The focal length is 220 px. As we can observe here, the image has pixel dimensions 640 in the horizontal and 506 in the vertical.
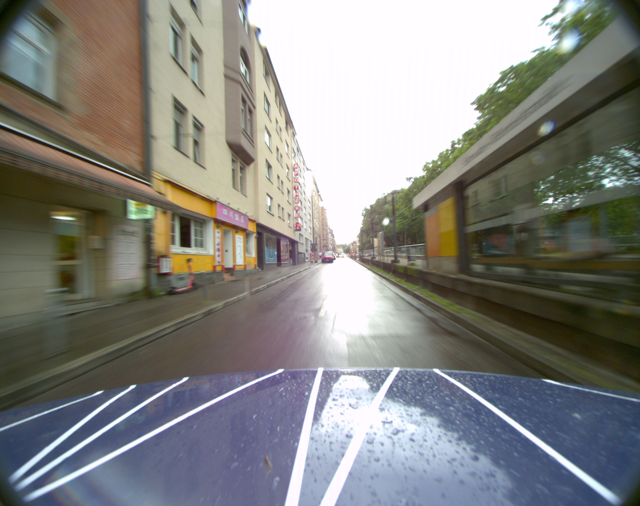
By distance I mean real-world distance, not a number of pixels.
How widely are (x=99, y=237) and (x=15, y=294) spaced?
2013mm

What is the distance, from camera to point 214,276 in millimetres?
10387

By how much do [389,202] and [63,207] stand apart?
7881 cm

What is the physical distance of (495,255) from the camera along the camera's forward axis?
5.20 metres

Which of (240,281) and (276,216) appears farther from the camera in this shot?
(276,216)

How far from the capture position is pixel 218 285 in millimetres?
10614

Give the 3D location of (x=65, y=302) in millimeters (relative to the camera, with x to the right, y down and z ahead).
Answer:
(-6417, 1177, 5645)

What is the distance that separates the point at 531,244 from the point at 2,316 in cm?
942

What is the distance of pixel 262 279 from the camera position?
42.1ft

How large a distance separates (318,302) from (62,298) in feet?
22.8

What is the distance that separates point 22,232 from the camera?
4245mm

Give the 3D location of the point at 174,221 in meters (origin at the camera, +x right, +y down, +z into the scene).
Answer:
(-5.63, -1.29, 8.61)

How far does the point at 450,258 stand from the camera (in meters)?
6.07

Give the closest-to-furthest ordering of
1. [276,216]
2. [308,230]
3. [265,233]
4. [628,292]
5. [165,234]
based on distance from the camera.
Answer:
1. [628,292]
2. [165,234]
3. [265,233]
4. [276,216]
5. [308,230]

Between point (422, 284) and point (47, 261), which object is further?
point (422, 284)

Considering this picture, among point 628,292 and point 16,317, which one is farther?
point 16,317

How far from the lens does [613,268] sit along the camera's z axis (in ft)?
9.55

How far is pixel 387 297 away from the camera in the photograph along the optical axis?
29.4ft

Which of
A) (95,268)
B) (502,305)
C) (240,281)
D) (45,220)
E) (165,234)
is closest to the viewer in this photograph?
(502,305)

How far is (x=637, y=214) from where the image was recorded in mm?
2279

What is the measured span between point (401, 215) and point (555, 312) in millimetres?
50593

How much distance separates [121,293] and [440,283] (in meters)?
8.89

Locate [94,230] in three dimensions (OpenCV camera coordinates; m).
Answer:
(-5.81, -0.64, 5.76)
